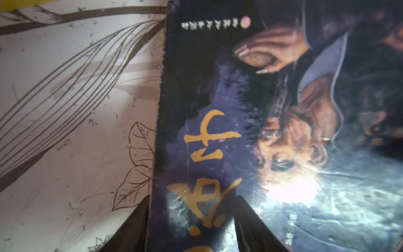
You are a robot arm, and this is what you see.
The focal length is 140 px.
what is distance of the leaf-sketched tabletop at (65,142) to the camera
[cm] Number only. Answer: 10.1
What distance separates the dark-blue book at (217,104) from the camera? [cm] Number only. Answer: 8.6
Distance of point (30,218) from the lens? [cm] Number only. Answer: 9.5
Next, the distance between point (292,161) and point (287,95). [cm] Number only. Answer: 3.8
